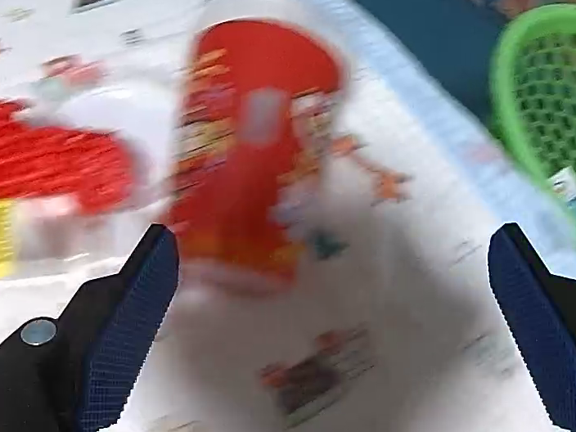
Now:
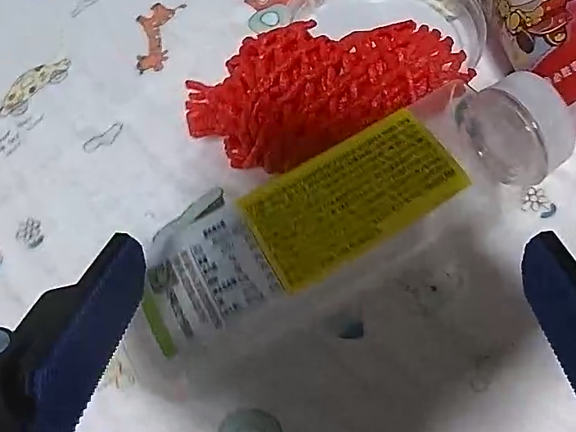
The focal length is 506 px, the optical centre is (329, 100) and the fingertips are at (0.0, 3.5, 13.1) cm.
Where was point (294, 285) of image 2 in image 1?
out of view
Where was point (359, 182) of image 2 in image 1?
out of view
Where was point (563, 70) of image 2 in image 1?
[178, 225]
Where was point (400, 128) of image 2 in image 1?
[0, 211]
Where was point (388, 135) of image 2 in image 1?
out of view
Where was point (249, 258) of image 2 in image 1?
out of view
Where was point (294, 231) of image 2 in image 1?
out of view
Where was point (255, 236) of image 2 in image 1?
out of view
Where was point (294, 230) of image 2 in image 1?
out of view
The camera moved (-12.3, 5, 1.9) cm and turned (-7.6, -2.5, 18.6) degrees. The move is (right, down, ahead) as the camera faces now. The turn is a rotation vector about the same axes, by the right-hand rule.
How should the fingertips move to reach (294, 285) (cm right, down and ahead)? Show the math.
Match in image 1: out of view, so can't triangulate
Depth by eye ≈ 12.6 cm
Right of the camera ≈ -0.9 cm
Down from the camera ≈ 4.8 cm
Offset = (right, down, depth) - fingertips = (-0.9, 4.8, 12.6) - (0.0, 3.5, 13.1) = (-0.9, 1.3, -0.5) cm
If I closed now, would that point be between the fingertips? maybe
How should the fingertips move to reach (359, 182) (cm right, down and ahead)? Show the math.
Match in image 1: out of view, so can't triangulate
Depth by eye ≈ 14.3 cm
Right of the camera = (x - centre x) × depth / focal length = (359 - 329) × 14.3 / 506 = 0.8 cm
Down from the camera = (y - centre y) × depth / focal length = (182 - 100) × 14.3 / 506 = 2.3 cm
Offset = (right, down, depth) - fingertips = (0.8, 2.3, 14.3) - (0.0, 3.5, 13.1) = (0.8, -1.2, 1.2) cm
If I closed now, would that point be between the fingertips? no
